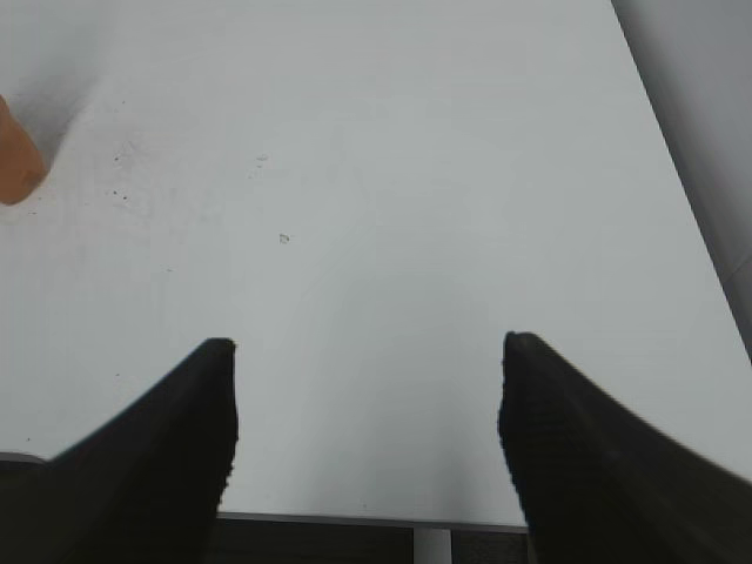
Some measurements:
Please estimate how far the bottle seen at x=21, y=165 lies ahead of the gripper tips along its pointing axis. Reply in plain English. The fingertips would draw level with the bottle seen at x=21, y=165 after a forward move of 30.8 centimetres.
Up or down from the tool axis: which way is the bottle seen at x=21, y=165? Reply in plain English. To aim directly at the bottle seen at x=21, y=165, the end effector must shift, in its own frame, down.
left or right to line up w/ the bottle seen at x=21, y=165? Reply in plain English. With the gripper as reference, the bottle seen at x=21, y=165 sits to the left.
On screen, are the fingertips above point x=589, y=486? Yes.
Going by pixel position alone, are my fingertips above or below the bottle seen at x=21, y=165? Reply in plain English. The fingertips appear below the bottle seen at x=21, y=165 in the 2D image.
